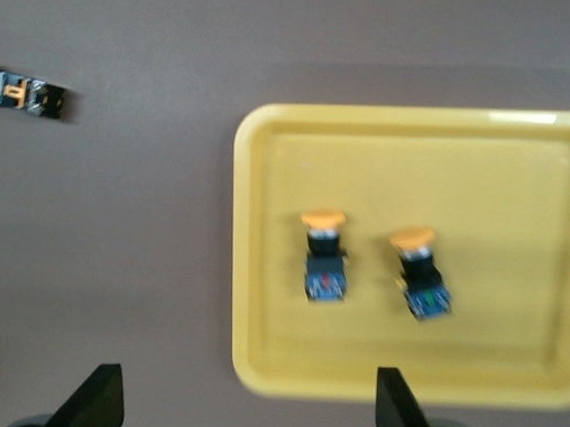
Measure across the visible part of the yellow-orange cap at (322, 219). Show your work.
True size: about 3.8 cm
Edges: (301, 219), (345, 219)
Apparent size = 345 - 301 = 44 px
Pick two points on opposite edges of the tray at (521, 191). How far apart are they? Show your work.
True size: about 26.6 cm
Edges: (427, 401), (435, 109)
Apparent size = sqrt((435 - 427)^2 + (401 - 109)^2) = 292 px
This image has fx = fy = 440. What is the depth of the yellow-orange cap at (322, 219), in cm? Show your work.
Distance = focal length * true size / apparent size = 440 * 3.8 / 44 = 38.0 cm
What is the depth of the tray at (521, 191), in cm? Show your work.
Distance = focal length * true size / apparent size = 440 * 26.6 / 292 = 40.1 cm
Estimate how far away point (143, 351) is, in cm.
43.7
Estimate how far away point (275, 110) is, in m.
0.362
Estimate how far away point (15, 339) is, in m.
0.442
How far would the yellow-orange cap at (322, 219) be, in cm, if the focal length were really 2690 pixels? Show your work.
Distance = focal length * true size / apparent size = 2690 * 3.8 / 44 = 232.3 cm
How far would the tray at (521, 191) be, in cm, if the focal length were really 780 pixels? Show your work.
Distance = focal length * true size / apparent size = 780 * 26.6 / 292 = 71.1 cm
